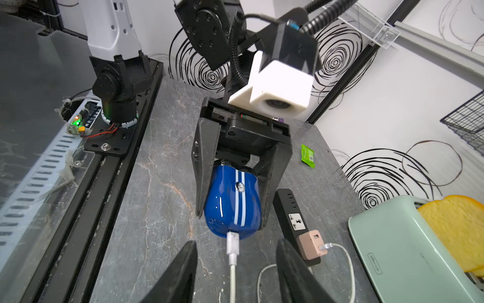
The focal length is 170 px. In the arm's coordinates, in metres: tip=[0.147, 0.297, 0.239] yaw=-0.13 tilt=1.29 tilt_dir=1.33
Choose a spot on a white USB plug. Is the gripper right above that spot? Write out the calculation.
White USB plug: pixel (233, 243)
Going straight down, the gripper lands at: (178, 302)
Error right in the picture ≈ 0.011 m
Error up in the picture ≈ 0.016 m
Picture right, in the arm's axes = (cos(yaw), sin(yaw)) = (cos(-0.13), sin(-0.13)) = (0.992, -0.130)
Picture up, in the arm's axes = (-sin(yaw), cos(yaw)) = (0.130, 0.992)
Move = error right × picture right + error up × picture up = 0.011 × (0.992, -0.130) + 0.016 × (0.130, 0.992) = (0.013, 0.014) m
Goal = tip + move = (0.147, 0.297) + (0.013, 0.014) = (0.160, 0.311) m
Length of the move = √(0.013² + 0.014²) = 0.019 m
Lined up (within 0.02 m)? 0.019 < 0.02, so yes
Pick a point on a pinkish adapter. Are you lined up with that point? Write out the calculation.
Pinkish adapter: pixel (311, 242)
Going straight down, the gripper lands at: (178, 302)
Error right in the picture ≈ 0.213 m
Error up in the picture ≈ 0.083 m
Picture right, in the arm's axes = (cos(yaw), sin(yaw)) = (cos(-0.13), sin(-0.13)) = (0.992, -0.130)
Picture up, in the arm's axes = (-sin(yaw), cos(yaw)) = (0.130, 0.992)
Move = error right × picture right + error up × picture up = 0.213 × (0.992, -0.130) + 0.083 × (0.130, 0.992) = (0.222, 0.055) m
Goal = tip + move = (0.147, 0.297) + (0.222, 0.055) = (0.369, 0.352) m
Length of the move = √(0.222² + 0.055²) = 0.229 m
Lined up (within 0.02 m)? 0.229 ≥ 0.02, so no
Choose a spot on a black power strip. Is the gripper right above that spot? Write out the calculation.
Black power strip: pixel (288, 210)
Going straight down, the gripper lands at: (178, 302)
Error right in the picture ≈ 0.209 m
Error up in the picture ≈ 0.163 m
Picture right, in the arm's axes = (cos(yaw), sin(yaw)) = (cos(-0.13), sin(-0.13)) = (0.992, -0.130)
Picture up, in the arm's axes = (-sin(yaw), cos(yaw)) = (0.130, 0.992)
Move = error right × picture right + error up × picture up = 0.209 × (0.992, -0.130) + 0.163 × (0.130, 0.992) = (0.229, 0.135) m
Goal = tip + move = (0.147, 0.297) + (0.229, 0.135) = (0.376, 0.432) m
Length of the move = √(0.229² + 0.135²) = 0.266 m
Lined up (within 0.02 m)? 0.266 ≥ 0.02, so no
